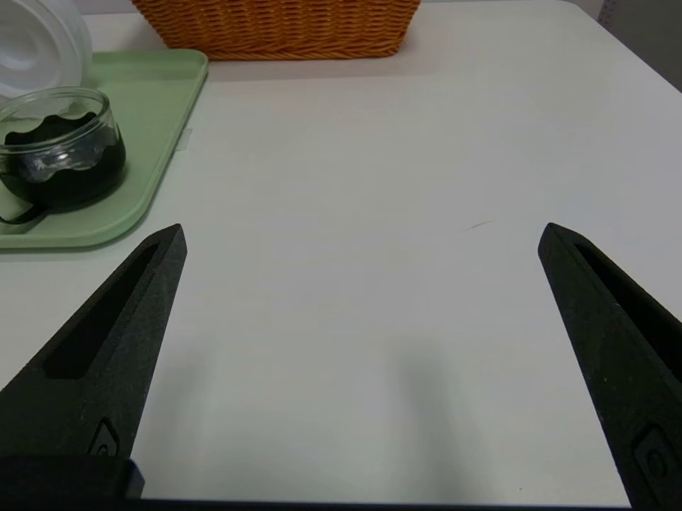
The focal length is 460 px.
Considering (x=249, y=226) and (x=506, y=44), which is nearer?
(x=249, y=226)

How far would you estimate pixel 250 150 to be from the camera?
1.081 ft

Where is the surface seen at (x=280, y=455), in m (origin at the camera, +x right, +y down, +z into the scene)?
(-0.024, 0.078, 0.178)

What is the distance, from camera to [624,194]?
0.957 ft

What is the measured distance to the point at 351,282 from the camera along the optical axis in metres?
0.241

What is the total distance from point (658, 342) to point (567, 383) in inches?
4.98

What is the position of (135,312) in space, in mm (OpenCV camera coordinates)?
(-39, 11, 86)

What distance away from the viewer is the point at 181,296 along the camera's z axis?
23.4 centimetres

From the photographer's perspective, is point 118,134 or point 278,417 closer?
point 278,417

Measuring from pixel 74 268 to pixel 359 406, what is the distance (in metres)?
0.174

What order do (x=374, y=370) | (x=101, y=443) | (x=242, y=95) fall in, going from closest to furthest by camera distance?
(x=101, y=443), (x=374, y=370), (x=242, y=95)

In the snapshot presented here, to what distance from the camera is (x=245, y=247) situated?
0.259 meters

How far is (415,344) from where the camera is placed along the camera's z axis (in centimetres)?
21.4

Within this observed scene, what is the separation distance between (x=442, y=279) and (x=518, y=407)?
7.3 centimetres

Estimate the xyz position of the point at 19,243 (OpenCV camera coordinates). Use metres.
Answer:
(-0.183, -0.007, 0.253)

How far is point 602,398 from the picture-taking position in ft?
0.302

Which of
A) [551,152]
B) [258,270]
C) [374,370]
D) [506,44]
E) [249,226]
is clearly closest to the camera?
[374,370]

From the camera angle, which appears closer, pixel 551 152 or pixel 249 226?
pixel 249 226

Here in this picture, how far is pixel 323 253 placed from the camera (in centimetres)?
25.6

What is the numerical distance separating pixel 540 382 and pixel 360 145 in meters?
0.201

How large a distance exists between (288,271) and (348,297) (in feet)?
0.121

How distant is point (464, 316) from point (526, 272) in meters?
0.048

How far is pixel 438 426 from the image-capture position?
187mm
